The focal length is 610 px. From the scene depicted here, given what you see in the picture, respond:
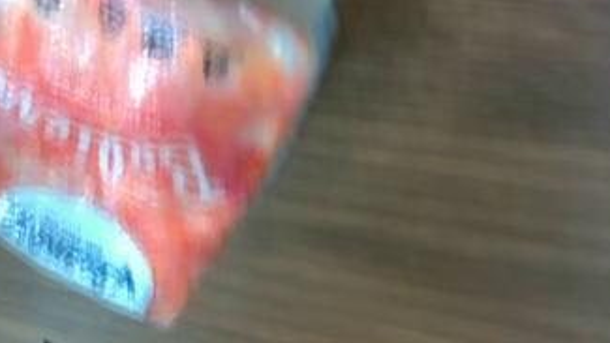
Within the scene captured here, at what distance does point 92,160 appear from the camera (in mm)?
96

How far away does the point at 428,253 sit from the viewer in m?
0.131

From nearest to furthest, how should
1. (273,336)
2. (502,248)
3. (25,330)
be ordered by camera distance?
(502,248) < (273,336) < (25,330)

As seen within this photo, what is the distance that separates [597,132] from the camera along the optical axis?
0.109m

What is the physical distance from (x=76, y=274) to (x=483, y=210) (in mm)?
79

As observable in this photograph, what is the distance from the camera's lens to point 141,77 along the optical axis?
0.269ft

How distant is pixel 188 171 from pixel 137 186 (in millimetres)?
11

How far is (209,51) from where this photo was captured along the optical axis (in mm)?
78

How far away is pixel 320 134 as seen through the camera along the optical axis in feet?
0.385

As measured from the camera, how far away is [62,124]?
9.1 cm

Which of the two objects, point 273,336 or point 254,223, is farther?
point 273,336

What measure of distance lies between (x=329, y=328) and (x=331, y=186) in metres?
0.045

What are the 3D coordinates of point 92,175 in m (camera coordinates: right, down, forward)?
(-0.036, 0.001, 0.099)

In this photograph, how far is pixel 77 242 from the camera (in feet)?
0.361

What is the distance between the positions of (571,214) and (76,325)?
132mm

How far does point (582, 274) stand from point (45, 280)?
13.0cm

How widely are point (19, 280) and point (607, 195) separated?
0.474ft

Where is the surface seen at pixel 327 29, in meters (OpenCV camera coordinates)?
(0.003, -0.020, 0.088)

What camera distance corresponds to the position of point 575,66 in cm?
10.3

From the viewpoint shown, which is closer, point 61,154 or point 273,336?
point 61,154

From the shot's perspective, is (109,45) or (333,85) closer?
(109,45)

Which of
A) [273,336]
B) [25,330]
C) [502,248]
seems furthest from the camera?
[25,330]

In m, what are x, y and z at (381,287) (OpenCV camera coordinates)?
(0.016, 0.025, 0.140)
